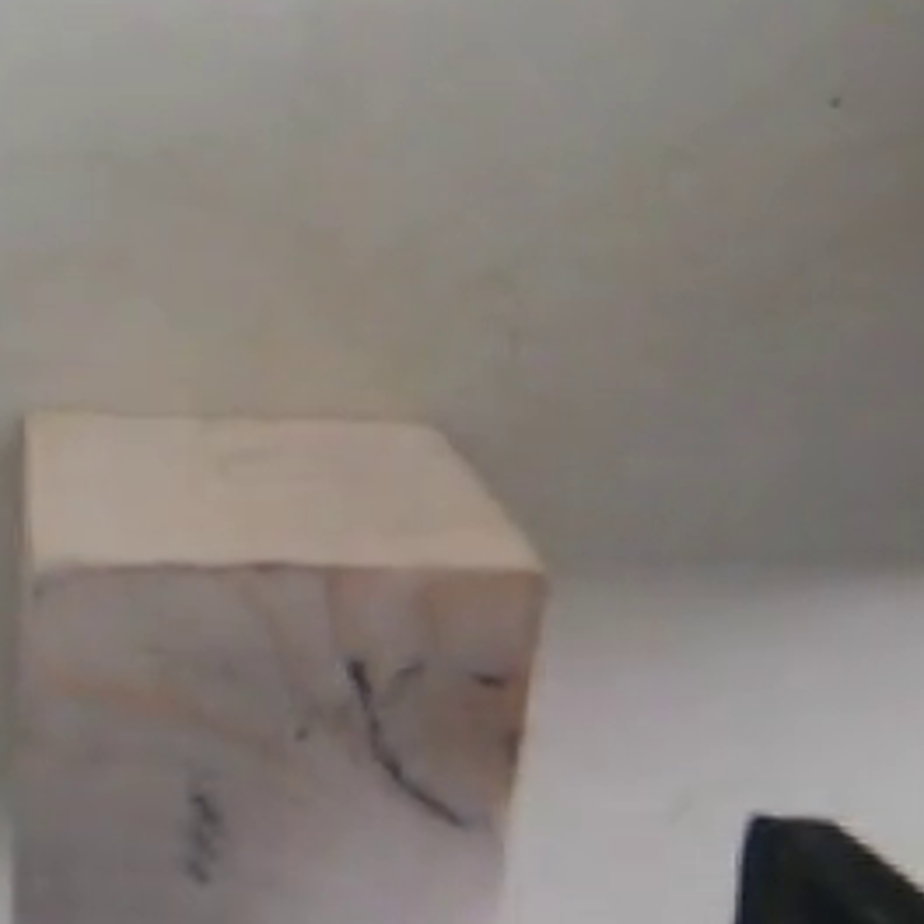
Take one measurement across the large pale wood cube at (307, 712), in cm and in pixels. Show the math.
Real span ≈ 4.0 cm
Edges: (20, 705), (524, 718)
Span in pixels = sqrt((524 - 20)^2 + (718 - 705)^2) = 504 px
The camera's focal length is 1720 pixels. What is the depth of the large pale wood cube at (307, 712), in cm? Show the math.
Depth = focal length * real span / span in pixels = 1720 * 4.0 / 504 = 13.7 cm
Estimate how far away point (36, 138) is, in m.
0.15
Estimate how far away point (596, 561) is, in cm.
17.7
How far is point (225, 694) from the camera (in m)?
0.13
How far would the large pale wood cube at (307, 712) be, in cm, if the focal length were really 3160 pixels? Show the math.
Depth = focal length * real span / span in pixels = 3160 * 4.0 / 504 = 25.1 cm
